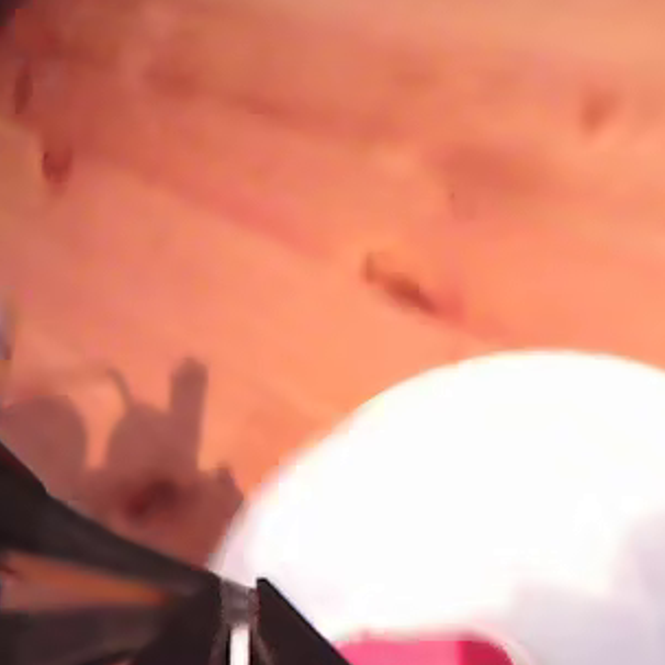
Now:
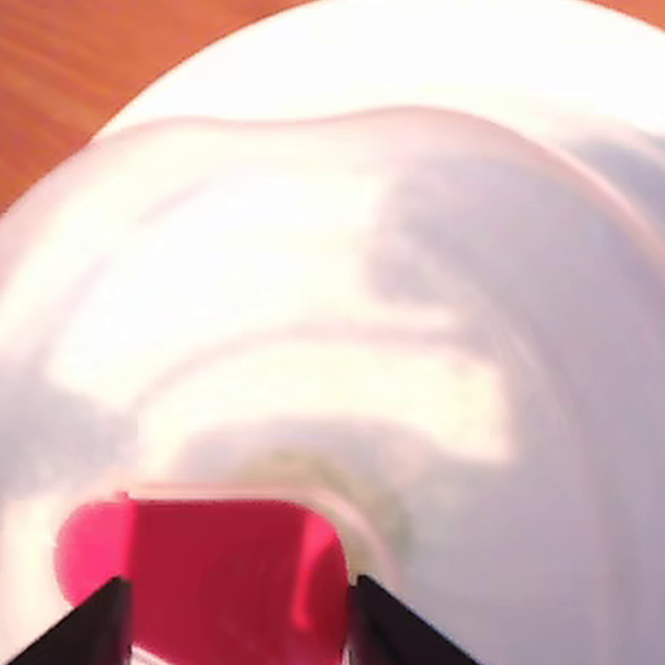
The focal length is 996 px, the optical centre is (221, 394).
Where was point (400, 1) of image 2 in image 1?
[550, 365]
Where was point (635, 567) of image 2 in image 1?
out of view
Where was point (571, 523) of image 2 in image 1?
out of view
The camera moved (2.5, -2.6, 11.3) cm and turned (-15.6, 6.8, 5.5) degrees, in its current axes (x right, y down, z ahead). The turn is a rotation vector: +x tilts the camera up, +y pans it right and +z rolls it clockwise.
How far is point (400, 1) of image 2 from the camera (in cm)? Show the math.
Match in image 1: (550, 365)
Lens distortion: small
Corrected for the turn = (550, 365) rotated by (15.6, -6.8, -5.5) degrees = (418, 63)
Parallax in y = 63 - 1 = 62 px
Pixels from centre = 63 - 394 = -331 px
Depth = (focal length · move down - pixels from centre · move ahead) / parallax = (996 · (-2.6) - (-331) · 11.3) / 62 = (-2589.6 - (-3740.3)) / 62 = 1150.7 / 62 = 18.6 cm
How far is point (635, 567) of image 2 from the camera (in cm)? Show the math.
Match in image 1: out of view, so can't triangulate
Estimated depth ≈ 17.1 cm
